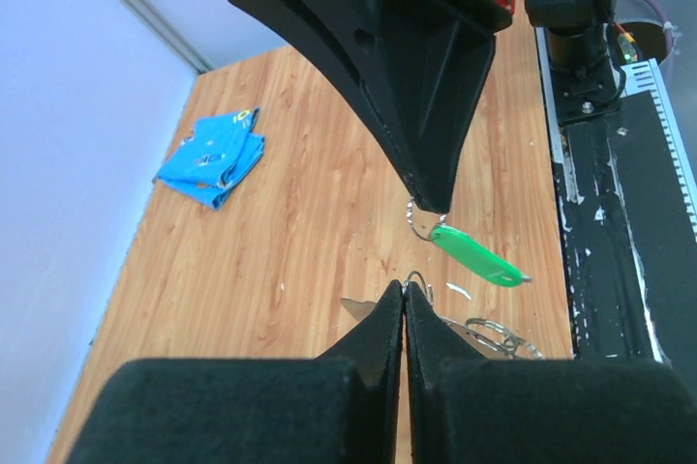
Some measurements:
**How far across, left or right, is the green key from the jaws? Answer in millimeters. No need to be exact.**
19 mm to the right

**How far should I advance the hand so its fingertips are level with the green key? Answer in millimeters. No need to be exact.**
40 mm

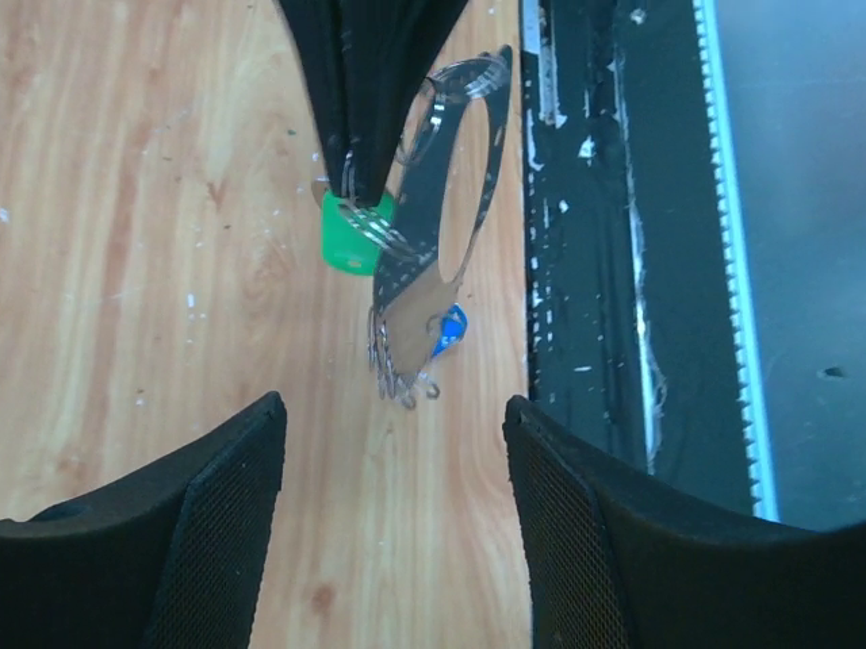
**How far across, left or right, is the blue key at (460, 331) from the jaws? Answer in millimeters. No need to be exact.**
39 mm to the right

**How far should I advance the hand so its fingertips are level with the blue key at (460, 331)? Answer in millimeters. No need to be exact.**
146 mm

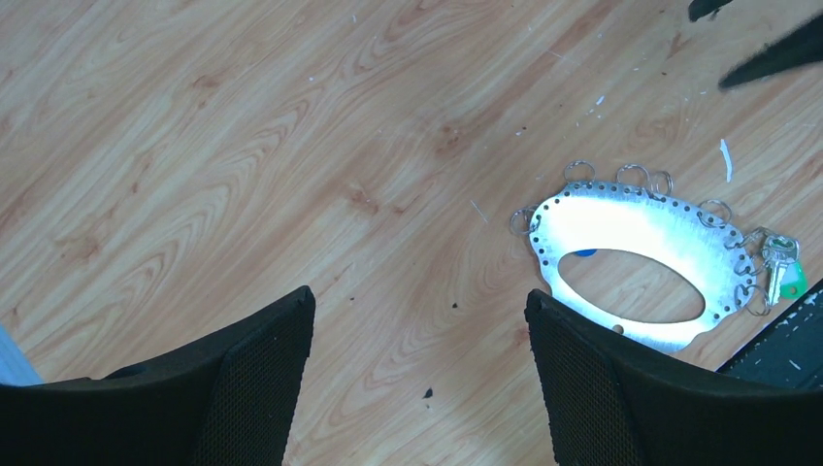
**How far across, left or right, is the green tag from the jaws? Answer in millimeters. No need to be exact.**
281 mm to the right

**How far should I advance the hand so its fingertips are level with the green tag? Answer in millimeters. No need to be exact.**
96 mm

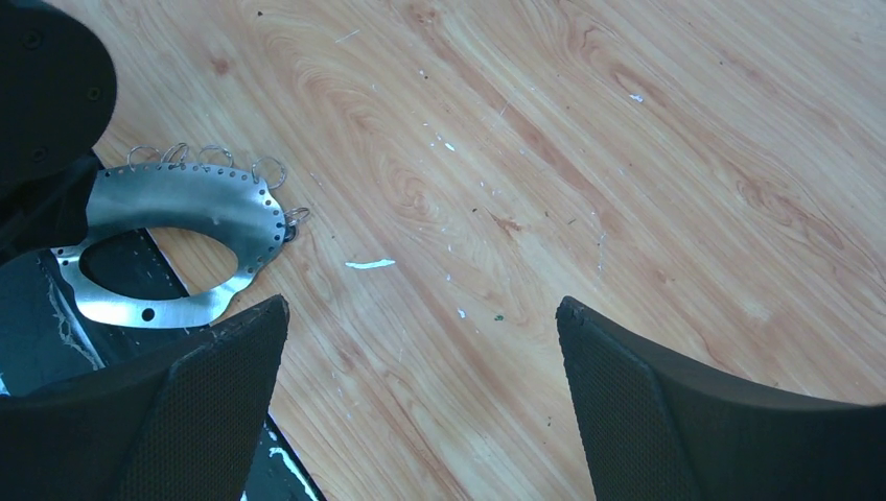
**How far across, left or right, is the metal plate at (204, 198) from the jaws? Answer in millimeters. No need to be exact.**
165 mm to the left

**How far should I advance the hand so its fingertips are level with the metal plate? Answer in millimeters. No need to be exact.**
156 mm

